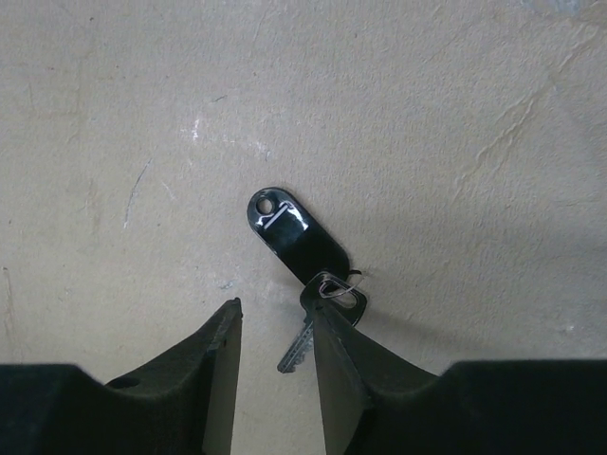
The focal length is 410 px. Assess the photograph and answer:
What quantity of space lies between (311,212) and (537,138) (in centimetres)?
7.9

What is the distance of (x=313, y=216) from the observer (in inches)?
6.26

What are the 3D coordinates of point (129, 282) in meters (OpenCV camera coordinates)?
(-0.082, 0.026, 0.188)

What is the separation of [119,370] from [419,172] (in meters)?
0.17

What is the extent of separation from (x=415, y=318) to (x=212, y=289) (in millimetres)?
85

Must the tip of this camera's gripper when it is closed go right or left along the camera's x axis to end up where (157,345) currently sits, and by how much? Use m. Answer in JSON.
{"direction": "left", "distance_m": 0.060}

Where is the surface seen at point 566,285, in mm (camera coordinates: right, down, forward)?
(88, 20, 141)

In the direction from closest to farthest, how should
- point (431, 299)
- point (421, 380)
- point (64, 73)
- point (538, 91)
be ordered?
point (421, 380) < point (538, 91) < point (431, 299) < point (64, 73)

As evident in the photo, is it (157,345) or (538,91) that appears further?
(157,345)

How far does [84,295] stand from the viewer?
0.647ft

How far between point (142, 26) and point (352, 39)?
0.08 metres

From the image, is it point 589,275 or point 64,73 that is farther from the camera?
point 64,73

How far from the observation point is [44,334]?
0.689 ft

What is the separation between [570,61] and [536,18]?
0.02 meters

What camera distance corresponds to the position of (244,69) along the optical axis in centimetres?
15.4

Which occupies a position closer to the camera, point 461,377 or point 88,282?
point 461,377

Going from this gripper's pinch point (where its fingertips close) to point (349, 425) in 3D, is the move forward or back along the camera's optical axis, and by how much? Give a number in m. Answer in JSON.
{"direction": "back", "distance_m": 0.079}

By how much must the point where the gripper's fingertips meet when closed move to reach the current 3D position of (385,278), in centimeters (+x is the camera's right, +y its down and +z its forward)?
(4.0, -0.9, 0.9)

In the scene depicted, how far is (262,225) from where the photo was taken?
0.534 ft

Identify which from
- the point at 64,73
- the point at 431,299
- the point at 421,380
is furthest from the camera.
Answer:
the point at 64,73

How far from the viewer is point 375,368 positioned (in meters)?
0.09

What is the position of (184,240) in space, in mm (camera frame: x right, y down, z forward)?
(-52, 6, 176)

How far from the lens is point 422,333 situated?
0.16 m

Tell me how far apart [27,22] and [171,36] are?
7.3 centimetres

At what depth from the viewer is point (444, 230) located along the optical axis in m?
0.15

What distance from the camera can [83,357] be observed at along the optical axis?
20.6 centimetres

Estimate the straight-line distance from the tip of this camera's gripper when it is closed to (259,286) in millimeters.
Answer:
26
